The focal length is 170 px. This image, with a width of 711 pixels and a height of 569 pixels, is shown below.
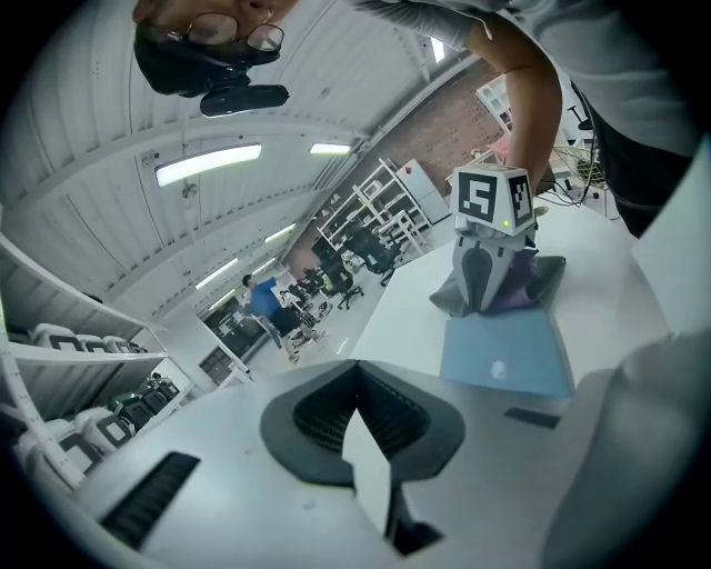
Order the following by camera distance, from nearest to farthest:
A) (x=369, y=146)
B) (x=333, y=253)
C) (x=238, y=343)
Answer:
(x=333, y=253)
(x=369, y=146)
(x=238, y=343)

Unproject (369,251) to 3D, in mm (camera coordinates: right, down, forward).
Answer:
(194, -427, 2286)

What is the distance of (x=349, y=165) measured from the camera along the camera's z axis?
3.890 meters

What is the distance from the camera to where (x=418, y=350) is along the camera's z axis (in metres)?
0.272

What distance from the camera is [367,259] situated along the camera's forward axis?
2.398m

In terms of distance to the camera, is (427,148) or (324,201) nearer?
(427,148)

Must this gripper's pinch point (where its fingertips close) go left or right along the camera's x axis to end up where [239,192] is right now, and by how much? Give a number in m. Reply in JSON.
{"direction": "left", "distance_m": 1.997}

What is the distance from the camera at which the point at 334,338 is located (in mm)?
2539

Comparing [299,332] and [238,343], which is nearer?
[299,332]

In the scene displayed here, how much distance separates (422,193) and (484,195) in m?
3.993

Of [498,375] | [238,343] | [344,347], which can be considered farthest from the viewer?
[238,343]

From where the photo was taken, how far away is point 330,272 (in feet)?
9.851

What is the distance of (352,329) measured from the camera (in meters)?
2.397

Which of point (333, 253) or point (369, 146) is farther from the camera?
point (369, 146)

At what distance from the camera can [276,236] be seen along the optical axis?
173.87 inches

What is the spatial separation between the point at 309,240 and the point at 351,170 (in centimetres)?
237.0

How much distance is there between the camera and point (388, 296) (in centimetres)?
53.0

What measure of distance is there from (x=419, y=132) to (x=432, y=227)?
7.507 ft

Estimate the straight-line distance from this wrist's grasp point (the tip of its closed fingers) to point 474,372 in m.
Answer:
0.155

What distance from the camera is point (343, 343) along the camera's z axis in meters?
2.227

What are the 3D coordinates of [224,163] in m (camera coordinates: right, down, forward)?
(-1.368, -1.250, 1.283)

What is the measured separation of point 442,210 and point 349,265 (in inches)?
115.41

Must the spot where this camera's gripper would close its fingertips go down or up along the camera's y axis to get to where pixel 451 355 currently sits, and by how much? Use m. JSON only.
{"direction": "down", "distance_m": 0.048}

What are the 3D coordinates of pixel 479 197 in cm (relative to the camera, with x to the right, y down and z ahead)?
(14.0, -9.7, 15.3)

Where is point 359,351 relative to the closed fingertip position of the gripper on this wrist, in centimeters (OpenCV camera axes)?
(0.2, 11.5, 28.2)

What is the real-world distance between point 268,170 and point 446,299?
3406 mm

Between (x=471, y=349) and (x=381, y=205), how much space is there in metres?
4.501
